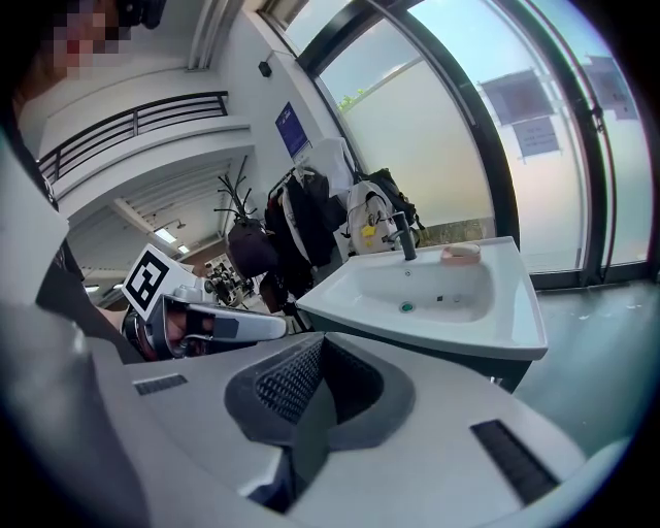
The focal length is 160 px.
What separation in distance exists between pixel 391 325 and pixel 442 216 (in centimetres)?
114.4

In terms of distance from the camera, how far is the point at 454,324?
0.759ft

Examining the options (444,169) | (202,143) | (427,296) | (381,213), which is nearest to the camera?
(427,296)

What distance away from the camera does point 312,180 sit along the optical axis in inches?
42.07

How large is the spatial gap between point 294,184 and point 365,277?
93.3 centimetres

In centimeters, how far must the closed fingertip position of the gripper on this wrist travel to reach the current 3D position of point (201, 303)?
13.0

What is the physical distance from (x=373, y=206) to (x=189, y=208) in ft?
12.299

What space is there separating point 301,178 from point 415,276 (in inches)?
43.26

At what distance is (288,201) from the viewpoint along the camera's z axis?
1108mm

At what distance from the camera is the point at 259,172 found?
6.185ft

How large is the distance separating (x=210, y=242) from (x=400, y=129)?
493.5 cm

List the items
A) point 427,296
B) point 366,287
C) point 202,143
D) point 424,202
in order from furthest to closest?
point 202,143
point 424,202
point 366,287
point 427,296

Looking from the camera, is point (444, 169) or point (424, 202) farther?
point (424, 202)

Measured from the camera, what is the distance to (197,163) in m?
1.395

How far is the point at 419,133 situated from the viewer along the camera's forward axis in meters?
0.853

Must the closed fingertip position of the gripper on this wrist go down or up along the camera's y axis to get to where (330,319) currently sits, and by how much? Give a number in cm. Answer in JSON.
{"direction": "down", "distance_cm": 13.7}

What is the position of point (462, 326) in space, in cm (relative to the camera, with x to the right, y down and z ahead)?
(24.4, 12.2, 21.6)

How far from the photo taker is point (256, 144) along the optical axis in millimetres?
1652

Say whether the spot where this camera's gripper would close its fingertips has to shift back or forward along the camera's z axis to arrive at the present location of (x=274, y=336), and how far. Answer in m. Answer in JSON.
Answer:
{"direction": "forward", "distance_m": 0.034}

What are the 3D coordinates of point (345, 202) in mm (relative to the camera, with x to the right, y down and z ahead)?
(133, -402, 1072)

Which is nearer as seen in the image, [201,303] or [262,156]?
[201,303]

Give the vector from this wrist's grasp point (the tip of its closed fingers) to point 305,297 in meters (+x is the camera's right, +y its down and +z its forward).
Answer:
(-0.083, 0.109, 0.530)

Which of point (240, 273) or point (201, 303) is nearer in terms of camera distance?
point (201, 303)

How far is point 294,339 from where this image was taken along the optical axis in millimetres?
94

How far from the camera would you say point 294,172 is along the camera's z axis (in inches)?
47.86

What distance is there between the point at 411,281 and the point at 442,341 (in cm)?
32.4

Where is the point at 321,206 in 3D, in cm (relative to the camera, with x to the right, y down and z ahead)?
(-4.7, -40.1, 116.2)
